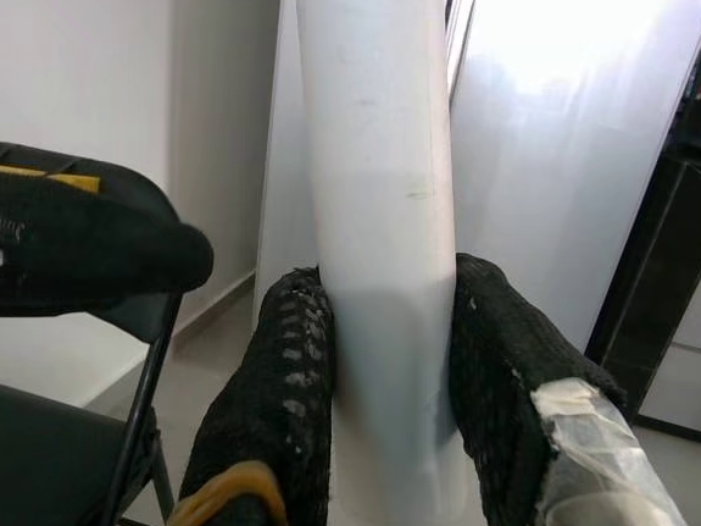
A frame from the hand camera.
additional distance the spot at pixel <678, 105> beyond the spot at pixel <459, 319> ... 87.8 centimeters
true distance the spot at pixel <101, 524> to the spot at pixel <432, 177> ... 61.3 centimeters
range delta the spot at pixel <606, 112> minus the spot at pixel <438, 5> ... 89.9 centimeters
